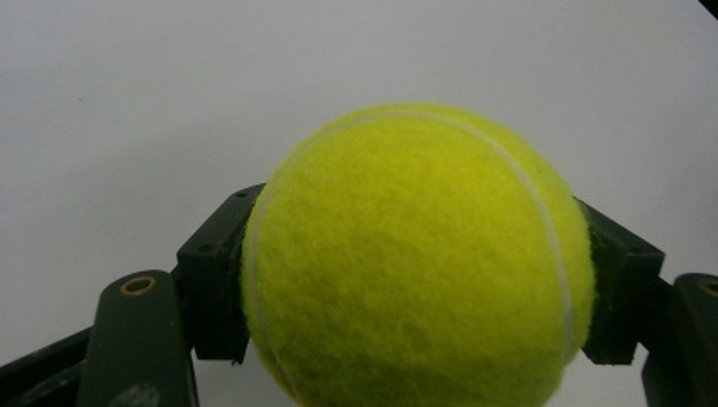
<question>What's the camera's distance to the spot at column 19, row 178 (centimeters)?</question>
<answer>13.0 cm from the camera.</answer>
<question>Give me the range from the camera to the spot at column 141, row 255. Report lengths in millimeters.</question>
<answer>133 mm, roughly.</answer>
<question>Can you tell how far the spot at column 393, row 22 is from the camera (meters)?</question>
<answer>Maybe 0.208 m.</answer>
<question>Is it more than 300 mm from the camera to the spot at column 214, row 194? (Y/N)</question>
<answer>N</answer>
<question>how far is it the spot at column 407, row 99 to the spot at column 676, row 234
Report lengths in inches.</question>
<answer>I get 7.2 in.</answer>
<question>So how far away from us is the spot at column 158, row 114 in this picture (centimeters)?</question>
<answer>15.2 cm.</answer>
